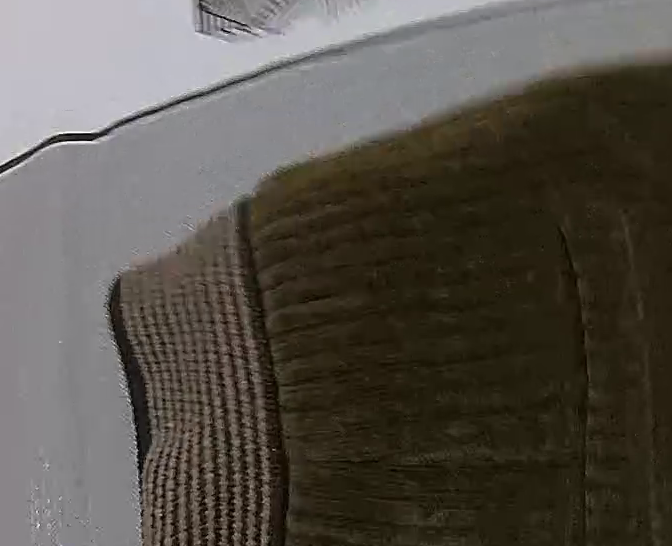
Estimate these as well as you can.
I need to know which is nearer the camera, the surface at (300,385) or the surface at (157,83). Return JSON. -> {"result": "surface at (300,385)"}
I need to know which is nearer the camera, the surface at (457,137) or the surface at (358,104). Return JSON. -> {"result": "surface at (457,137)"}
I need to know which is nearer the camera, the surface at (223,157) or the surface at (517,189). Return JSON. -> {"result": "surface at (517,189)"}
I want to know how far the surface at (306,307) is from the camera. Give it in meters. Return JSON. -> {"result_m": 0.177}
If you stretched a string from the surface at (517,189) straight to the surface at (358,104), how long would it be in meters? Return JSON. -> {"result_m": 0.106}
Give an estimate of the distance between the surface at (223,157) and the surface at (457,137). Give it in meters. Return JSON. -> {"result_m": 0.114}
